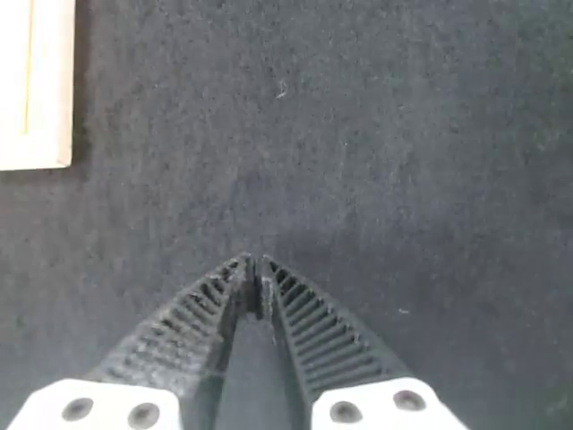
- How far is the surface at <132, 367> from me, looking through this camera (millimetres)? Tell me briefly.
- The depth at the surface at <132, 367> is 82 millimeters.
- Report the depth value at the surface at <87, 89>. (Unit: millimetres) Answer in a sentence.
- In camera coordinates, the surface at <87, 89> has a depth of 148 millimeters.
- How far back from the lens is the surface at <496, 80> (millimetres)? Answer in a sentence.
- Measured from the camera, the surface at <496, 80> is 140 millimeters away.
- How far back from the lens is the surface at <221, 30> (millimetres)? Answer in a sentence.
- By my estimate, the surface at <221, 30> is 147 millimeters from the camera.
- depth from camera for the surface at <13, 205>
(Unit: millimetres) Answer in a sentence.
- From the viewpoint of this photo, the surface at <13, 205> is 147 millimeters away.
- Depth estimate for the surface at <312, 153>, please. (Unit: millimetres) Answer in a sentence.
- The range from the camera to the surface at <312, 153> is 142 millimeters.
